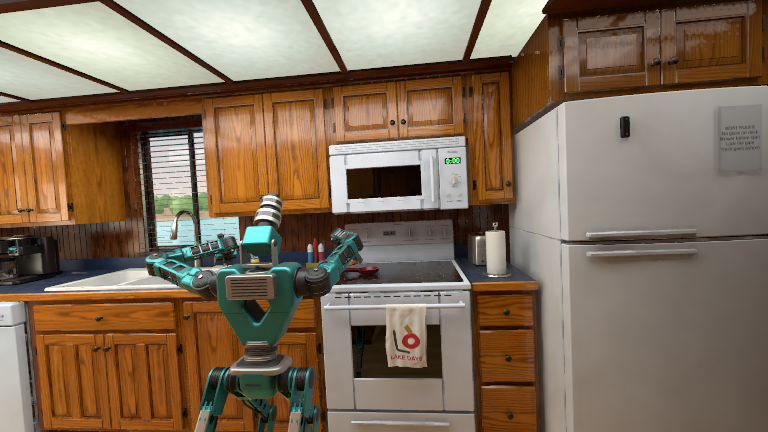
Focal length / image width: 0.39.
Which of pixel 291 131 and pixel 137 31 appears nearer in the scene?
pixel 137 31

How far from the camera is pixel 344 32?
1.421 metres

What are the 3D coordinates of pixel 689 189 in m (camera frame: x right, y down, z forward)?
(1.141, -0.099, 1.185)

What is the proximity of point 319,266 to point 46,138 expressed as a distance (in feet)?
7.555

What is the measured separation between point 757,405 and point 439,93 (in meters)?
1.923

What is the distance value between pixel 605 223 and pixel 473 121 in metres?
0.925

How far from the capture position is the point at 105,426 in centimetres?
182.1

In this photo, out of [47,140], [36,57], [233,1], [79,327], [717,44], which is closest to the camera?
[233,1]

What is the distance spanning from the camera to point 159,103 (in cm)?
205.4

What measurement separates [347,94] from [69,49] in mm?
1301

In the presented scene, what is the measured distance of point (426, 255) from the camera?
2.207 m

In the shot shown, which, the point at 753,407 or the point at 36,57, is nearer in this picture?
the point at 753,407

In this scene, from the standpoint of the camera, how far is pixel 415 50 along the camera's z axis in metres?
1.623

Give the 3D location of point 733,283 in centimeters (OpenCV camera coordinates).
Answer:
(131.2, 25.3, 119.1)

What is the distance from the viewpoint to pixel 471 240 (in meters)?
1.991

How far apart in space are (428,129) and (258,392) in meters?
1.536

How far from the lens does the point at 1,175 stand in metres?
2.168

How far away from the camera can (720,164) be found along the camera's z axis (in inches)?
46.08

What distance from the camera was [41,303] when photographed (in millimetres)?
1851

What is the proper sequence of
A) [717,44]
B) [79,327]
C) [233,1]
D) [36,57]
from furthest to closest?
1. [79,327]
2. [36,57]
3. [717,44]
4. [233,1]

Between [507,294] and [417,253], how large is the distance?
74.6 cm

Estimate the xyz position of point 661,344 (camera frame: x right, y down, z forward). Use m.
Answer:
(1.067, 0.494, 1.220)

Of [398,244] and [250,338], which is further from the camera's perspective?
[398,244]
